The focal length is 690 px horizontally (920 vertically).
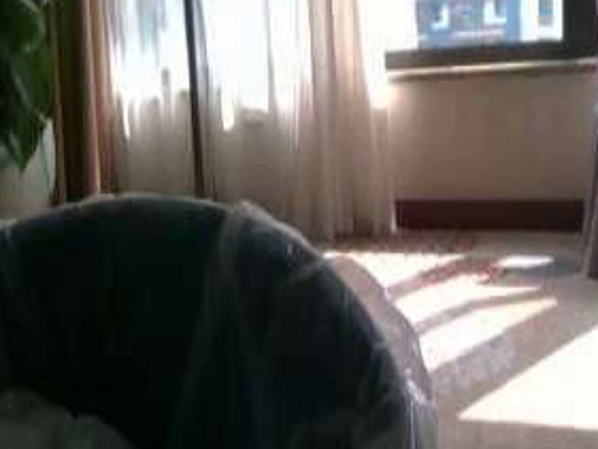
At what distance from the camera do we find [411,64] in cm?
281.9

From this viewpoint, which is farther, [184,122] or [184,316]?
[184,122]

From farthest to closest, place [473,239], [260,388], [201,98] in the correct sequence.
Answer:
1. [201,98]
2. [473,239]
3. [260,388]

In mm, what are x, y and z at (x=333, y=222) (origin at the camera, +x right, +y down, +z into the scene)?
(141, -3, 2795)

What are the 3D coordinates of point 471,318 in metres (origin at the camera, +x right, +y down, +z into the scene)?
(0.460, 0.189, 1.809)

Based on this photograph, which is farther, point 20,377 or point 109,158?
point 109,158

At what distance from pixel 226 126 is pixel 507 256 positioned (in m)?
1.298

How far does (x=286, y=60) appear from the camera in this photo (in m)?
2.859

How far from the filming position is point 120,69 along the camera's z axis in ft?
10.540

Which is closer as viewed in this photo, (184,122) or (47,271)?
(47,271)

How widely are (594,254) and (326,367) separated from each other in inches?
78.10

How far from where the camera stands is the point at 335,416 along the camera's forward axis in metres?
0.227

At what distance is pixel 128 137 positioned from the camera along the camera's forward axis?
10.722ft

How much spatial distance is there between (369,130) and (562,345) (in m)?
1.319

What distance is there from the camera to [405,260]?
2.379m

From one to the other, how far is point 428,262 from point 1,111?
152.8 cm

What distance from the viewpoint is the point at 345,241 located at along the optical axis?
2666mm

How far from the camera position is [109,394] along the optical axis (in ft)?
0.843

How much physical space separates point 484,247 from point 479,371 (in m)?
0.989

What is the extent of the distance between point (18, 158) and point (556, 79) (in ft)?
6.359

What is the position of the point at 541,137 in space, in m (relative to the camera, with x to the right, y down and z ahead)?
(0.920, -0.247, 2.562)

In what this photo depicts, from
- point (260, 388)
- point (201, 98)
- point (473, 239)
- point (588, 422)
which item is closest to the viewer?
point (260, 388)

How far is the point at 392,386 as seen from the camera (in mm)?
215
